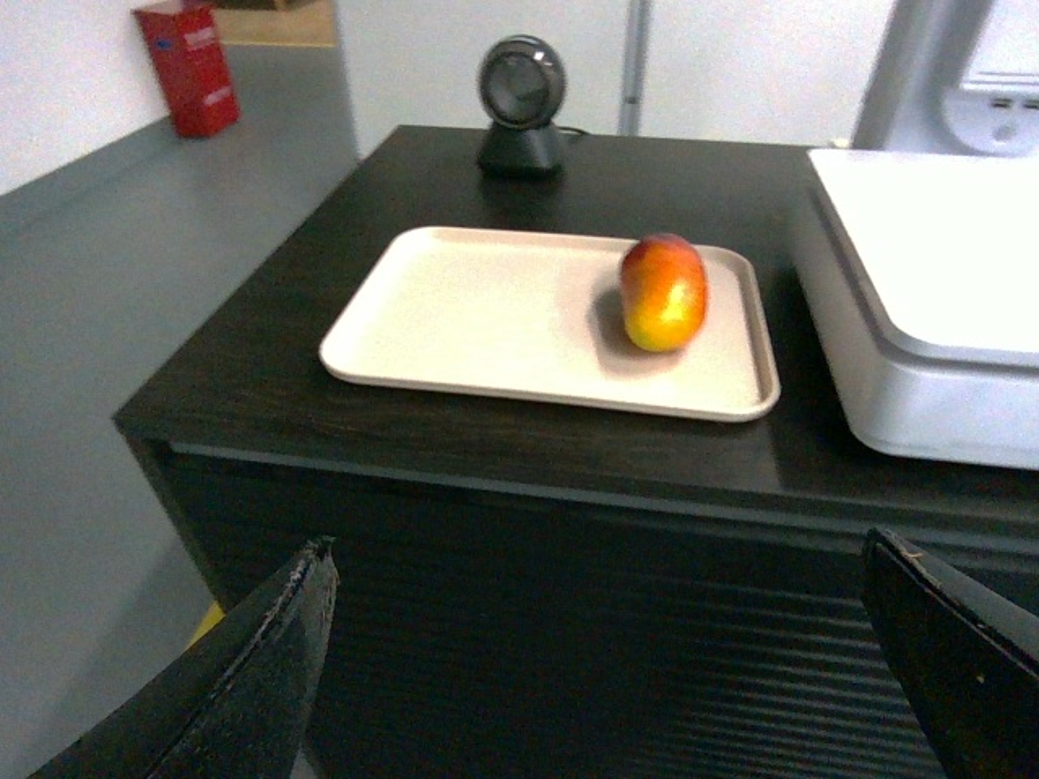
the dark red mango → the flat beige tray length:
13.6 centimetres
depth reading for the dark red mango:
43.1 centimetres
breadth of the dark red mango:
5.9 centimetres
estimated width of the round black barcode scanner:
8.3 centimetres
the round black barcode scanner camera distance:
68.0 centimetres
